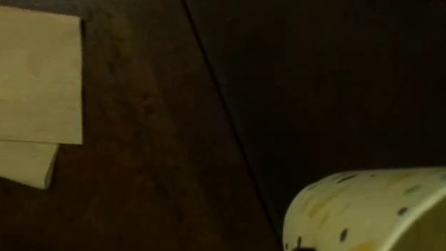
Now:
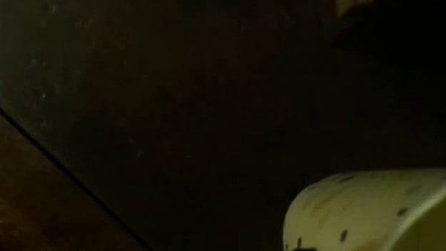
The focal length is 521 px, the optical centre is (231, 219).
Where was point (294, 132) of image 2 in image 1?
[405, 131]
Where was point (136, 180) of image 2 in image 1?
[267, 115]
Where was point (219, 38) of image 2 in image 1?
[382, 34]
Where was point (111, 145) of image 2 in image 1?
[261, 79]
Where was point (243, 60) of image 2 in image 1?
[393, 58]
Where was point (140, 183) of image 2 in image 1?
[269, 119]
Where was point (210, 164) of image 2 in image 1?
[330, 128]
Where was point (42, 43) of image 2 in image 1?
out of view
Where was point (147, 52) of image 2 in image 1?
[323, 20]
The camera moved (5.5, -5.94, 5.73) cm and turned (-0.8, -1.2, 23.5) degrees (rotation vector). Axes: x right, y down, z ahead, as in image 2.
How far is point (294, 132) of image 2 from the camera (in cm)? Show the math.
Same point in image 1: (405, 131)
Lens distortion: small
Corrected for the turn = (405, 131) rotated by (0.8, 1.2, -23.5) degrees = (366, 58)
Parallax in y = 58 − 132 = -74 px
Pixels from centre = 58 − 219 = -161 px
Depth = (focal length × move down − pixels from centre × move ahead) / parallax = (521 × (-5.94) − (-161) × 5.73) / (-74) = (-3094.74 − (-922.53)) / (-74) = -2172.21 / (-74) = 29.4 cm
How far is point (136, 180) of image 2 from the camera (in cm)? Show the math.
Same point in image 1: (267, 115)
Lens distortion: small
Corrected for the turn = (267, 115) rotated by (0.8, 1.2, -23.5) degrees = (232, 100)
Parallax in x = 232 − 136 = 96 px
Pixels from centre = 232 − 231 = 1 px
Depth = (focal length × move right − pixels from centre × move ahead) / parallax = (521 × 5.5 − 1 × 5.73) / 96 = (2865.5 − 5.73) / 96 = 2859.77 / 96 = 29.8 cm
